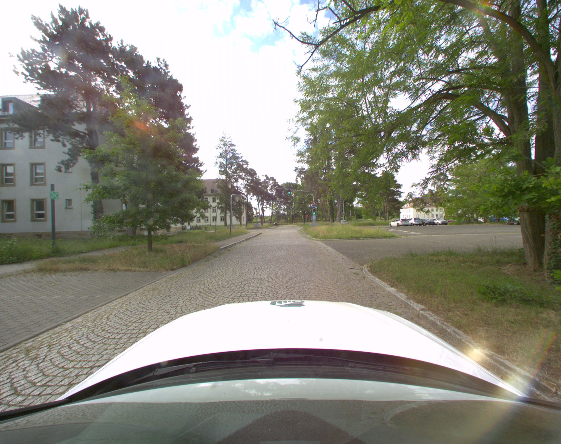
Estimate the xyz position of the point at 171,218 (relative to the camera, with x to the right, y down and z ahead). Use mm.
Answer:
(-4994, -81, 9264)

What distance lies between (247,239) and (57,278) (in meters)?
13.9

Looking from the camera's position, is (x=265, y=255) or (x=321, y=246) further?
(x=321, y=246)

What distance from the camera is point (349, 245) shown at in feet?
39.8

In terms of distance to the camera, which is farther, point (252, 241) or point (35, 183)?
point (35, 183)

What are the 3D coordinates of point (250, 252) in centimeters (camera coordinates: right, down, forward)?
(-176, 160, 1080)

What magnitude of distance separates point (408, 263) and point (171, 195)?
406 inches

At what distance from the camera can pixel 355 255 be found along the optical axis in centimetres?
912

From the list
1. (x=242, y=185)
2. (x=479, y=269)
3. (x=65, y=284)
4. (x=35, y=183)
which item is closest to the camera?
(x=479, y=269)

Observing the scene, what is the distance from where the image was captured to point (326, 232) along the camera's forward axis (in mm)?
18410

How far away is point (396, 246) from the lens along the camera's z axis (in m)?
11.1

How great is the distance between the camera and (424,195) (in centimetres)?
751

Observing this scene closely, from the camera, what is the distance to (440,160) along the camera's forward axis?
340cm

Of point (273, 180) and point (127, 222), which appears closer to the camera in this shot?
point (127, 222)

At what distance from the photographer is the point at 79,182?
800 inches

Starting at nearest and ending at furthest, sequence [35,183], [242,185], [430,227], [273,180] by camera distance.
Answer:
[35,183], [430,227], [242,185], [273,180]

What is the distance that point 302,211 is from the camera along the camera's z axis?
63.6 metres

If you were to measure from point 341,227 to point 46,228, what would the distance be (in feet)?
94.3

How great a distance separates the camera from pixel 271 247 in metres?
12.3

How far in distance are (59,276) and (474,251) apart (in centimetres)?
1371

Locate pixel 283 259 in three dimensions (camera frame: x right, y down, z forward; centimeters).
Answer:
(-4, 153, 830)

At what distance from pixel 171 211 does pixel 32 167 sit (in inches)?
901

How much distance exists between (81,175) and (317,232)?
76.5 ft
